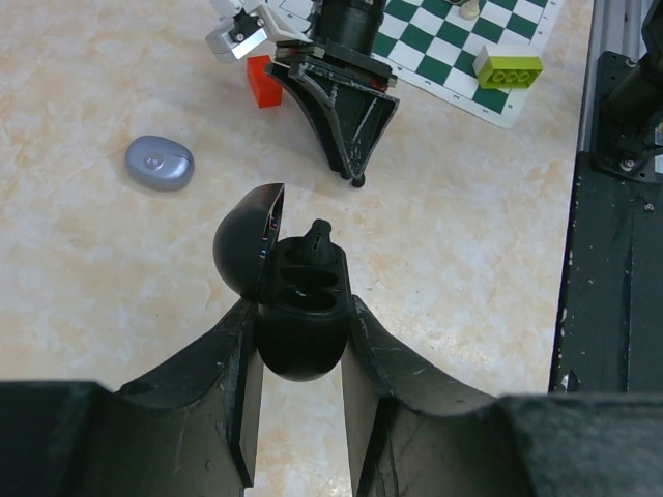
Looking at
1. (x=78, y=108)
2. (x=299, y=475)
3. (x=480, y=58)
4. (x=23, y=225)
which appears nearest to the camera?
(x=299, y=475)

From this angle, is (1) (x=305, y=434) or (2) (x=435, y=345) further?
(2) (x=435, y=345)

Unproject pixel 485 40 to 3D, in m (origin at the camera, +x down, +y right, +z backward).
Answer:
(-0.266, 0.196, -0.584)

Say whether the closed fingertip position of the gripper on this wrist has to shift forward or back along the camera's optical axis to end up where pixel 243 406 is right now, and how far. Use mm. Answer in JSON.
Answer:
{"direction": "back", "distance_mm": 60}

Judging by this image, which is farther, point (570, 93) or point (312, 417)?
point (570, 93)

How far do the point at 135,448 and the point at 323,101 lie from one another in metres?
0.363

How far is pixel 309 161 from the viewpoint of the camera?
0.460m

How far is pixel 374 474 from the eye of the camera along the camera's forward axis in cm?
7.6

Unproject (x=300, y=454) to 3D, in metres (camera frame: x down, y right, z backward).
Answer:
(0.160, -0.024, -0.346)

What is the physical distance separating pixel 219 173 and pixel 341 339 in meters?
0.357

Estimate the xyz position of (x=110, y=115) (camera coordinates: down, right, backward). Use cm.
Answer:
(-13.6, -22.6, -44.0)

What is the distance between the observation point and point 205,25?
51.3cm

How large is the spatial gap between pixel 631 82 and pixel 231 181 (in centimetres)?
45.5

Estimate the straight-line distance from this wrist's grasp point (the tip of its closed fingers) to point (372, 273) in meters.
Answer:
0.276

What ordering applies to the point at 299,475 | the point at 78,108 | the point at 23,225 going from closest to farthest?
the point at 299,475 < the point at 23,225 < the point at 78,108

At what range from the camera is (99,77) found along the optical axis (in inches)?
18.01

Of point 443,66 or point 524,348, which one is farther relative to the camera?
point 443,66

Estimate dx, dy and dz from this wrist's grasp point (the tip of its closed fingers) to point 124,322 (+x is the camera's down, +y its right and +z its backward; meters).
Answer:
(0.042, -0.161, -0.211)

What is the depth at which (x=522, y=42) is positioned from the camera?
0.595 m

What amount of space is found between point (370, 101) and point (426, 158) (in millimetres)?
118

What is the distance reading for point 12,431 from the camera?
1.21 inches

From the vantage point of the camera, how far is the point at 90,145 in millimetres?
422

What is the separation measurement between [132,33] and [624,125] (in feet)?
1.888

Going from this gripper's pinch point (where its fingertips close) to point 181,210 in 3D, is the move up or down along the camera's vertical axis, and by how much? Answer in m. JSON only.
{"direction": "up", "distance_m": 0.055}

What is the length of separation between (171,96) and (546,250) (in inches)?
16.52

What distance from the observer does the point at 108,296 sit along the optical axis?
0.367 metres

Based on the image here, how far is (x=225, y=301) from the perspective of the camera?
38.4cm
